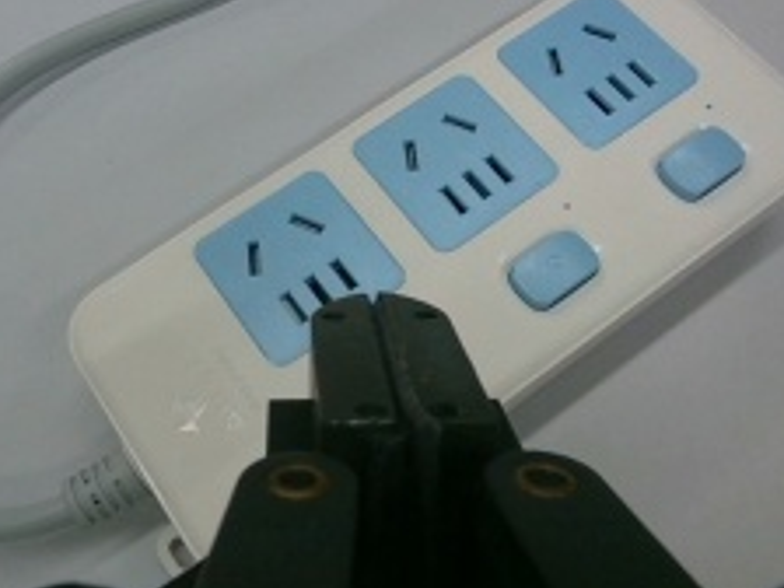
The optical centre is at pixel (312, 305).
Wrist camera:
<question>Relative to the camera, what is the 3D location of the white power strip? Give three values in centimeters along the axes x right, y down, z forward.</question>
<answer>(3.6, -1.9, 16.3)</answer>
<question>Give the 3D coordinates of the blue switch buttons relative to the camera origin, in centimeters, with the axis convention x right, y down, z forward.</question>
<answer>(5.0, -0.8, 15.6)</answer>
